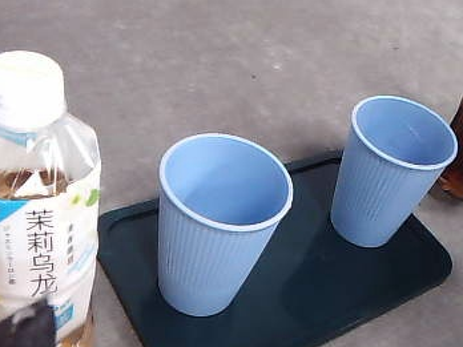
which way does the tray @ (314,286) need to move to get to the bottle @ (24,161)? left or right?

left

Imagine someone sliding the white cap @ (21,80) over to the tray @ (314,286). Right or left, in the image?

right

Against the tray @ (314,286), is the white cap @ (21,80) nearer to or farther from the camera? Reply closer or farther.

closer

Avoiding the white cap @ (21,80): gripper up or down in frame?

down

